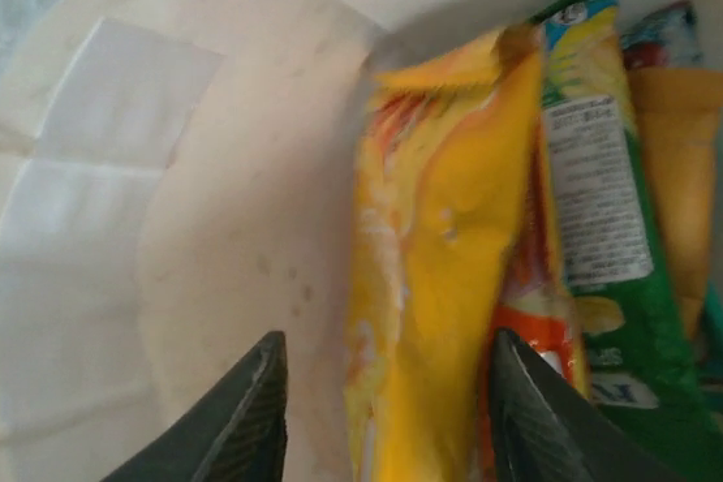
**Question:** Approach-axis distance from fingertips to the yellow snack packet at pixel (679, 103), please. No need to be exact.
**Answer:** 4 in

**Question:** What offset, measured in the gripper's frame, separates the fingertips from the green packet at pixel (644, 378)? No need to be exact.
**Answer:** right: 3 in, then down: 2 in, then forward: 1 in

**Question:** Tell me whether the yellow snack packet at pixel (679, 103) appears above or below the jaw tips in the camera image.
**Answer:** above

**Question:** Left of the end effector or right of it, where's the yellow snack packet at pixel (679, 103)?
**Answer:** right

